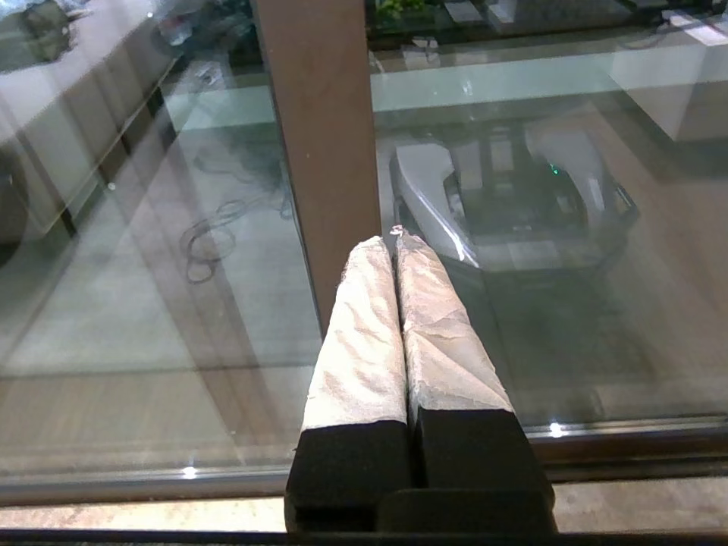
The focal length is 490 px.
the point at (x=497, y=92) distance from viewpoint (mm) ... 480
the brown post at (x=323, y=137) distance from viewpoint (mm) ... 454
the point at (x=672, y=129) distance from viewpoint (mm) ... 514
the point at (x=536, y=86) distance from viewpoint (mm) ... 477
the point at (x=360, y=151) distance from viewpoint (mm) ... 466
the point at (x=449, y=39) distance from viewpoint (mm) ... 439
